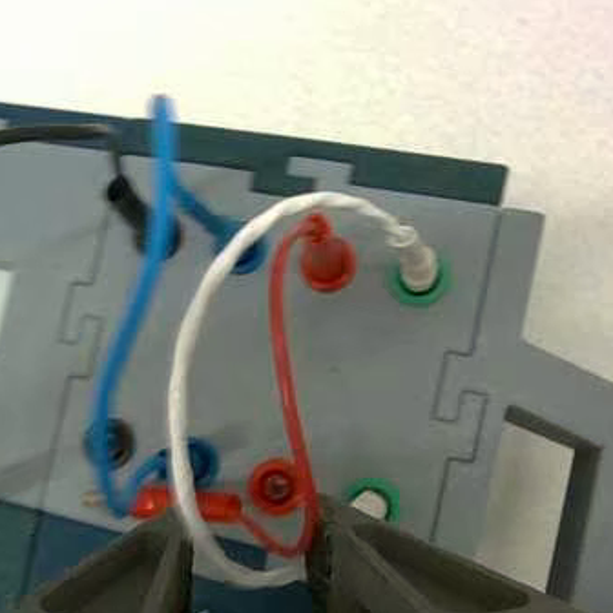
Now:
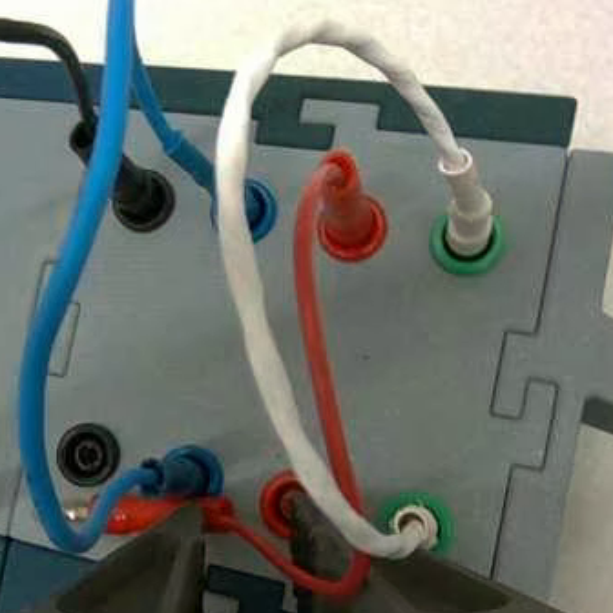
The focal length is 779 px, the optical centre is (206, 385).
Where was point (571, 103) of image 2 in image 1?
[505, 169]
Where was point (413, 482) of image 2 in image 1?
[371, 470]
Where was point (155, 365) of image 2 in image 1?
[165, 372]
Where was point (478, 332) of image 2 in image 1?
[425, 352]
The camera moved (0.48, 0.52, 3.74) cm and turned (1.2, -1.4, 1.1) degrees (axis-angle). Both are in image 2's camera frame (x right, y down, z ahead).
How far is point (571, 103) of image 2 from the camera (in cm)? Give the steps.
Same point in image 1: (505, 169)
Lens distortion: small
Corrected for the turn = (505, 169) rotated by (-1.2, 1.4, -1.1) degrees = (521, 179)
Parallax in y = 179 - 103 = 76 px
Pixels from centre = 179 - 385 = -206 px
Depth = (focal length · move down - pixels from centre · move ahead) / parallax = (779 · 0.52 - (-206) · 3.74) / 76 = (405.08 - (-770.44)) / 76 = 1175.52 / 76 = 15.5 cm
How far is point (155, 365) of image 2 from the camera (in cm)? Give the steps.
Same point in image 1: (165, 372)
Lens distortion: small
Corrected for the turn = (165, 372) rotated by (-1.2, 1.4, -1.1) degrees = (184, 389)
Parallax in x = 184 - 155 = 29 px
Pixels from centre = 184 - 206 = -22 px
Depth = (focal length · move right - pixels from centre · move ahead) / parallax = (779 · 0.48 - (-22) · 3.74) / 29 = (373.92 - (-82.28)) / 29 = 456.2 / 29 = 15.7 cm
